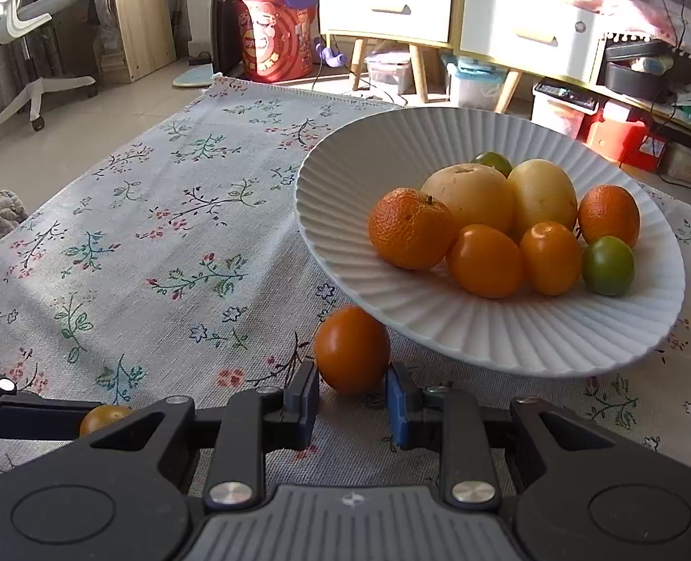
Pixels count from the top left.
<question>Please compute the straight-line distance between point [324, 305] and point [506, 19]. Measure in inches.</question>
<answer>Around 39.8 inches, point to point.</answer>
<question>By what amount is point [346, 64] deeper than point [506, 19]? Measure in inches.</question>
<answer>Around 12.8 inches, I think.</answer>
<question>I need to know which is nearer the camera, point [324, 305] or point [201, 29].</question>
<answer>It's point [324, 305].</answer>
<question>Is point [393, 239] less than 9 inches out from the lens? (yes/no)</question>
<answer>yes</answer>
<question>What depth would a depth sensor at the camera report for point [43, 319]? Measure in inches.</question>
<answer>Looks like 7.1 inches.</answer>
